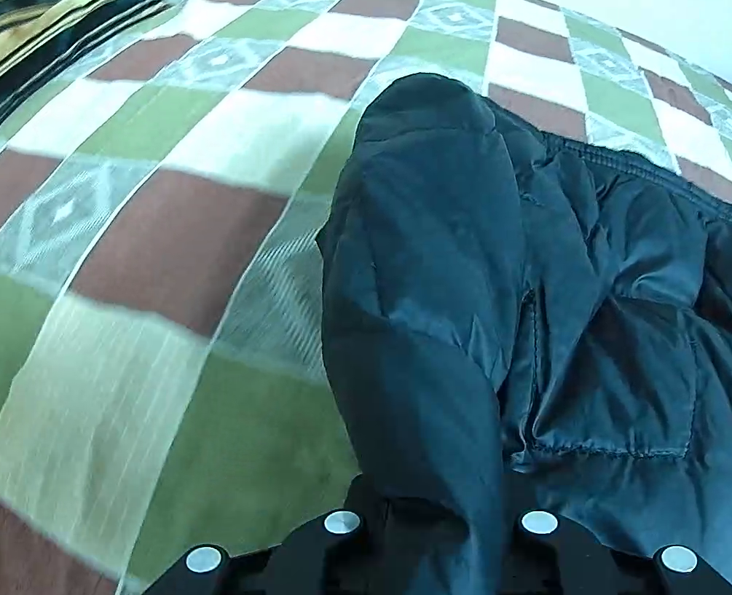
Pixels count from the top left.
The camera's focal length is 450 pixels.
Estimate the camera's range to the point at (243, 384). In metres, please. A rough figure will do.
Approximately 0.19 metres.

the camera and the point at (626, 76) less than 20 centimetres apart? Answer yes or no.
No.

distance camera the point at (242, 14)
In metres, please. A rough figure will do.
The camera is 0.45 metres from the point at (242, 14).

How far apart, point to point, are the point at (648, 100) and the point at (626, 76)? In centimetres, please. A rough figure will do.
I'd say 5 centimetres.

